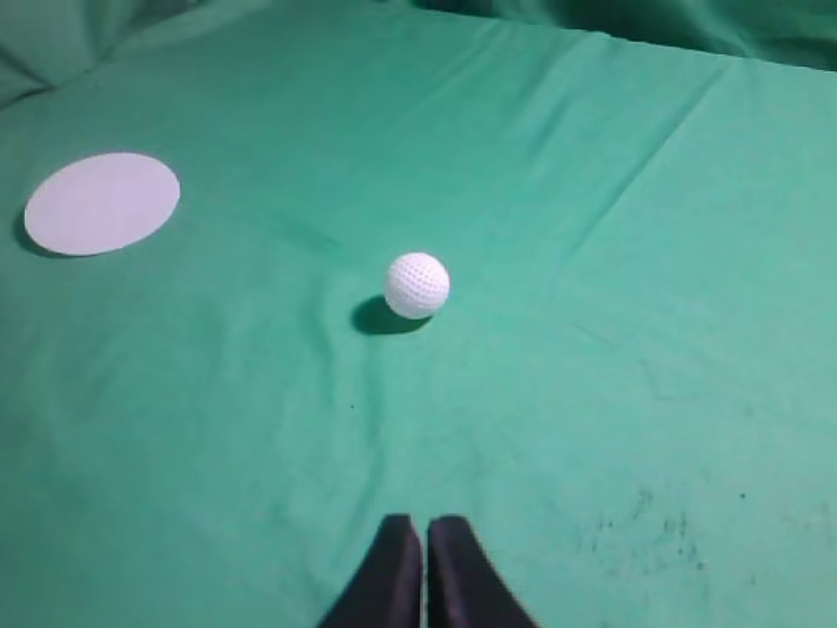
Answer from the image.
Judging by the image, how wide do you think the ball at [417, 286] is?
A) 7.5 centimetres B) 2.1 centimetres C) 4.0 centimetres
C
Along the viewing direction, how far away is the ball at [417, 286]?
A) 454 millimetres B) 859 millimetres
A
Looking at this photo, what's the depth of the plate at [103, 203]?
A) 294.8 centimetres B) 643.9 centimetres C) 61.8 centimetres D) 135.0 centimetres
C
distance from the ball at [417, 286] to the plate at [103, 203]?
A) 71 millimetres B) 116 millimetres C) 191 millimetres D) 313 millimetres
D
